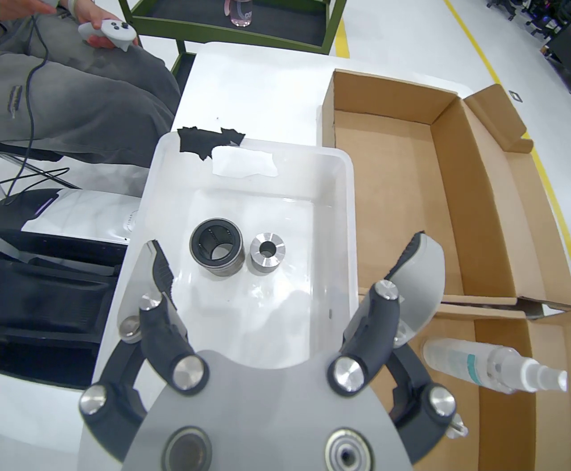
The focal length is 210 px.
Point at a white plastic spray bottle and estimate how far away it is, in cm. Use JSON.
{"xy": [494, 367], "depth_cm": 16.4}
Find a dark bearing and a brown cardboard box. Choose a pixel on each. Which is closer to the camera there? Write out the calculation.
Dark bearing: pixel (213, 234), depth ≈ 23.1 cm
Brown cardboard box: pixel (440, 164), depth ≈ 34.6 cm
Compare the depths: 23.1 < 34.6
Closer: dark bearing
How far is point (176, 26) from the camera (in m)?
0.622
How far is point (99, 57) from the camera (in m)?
0.445
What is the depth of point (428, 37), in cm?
161.4
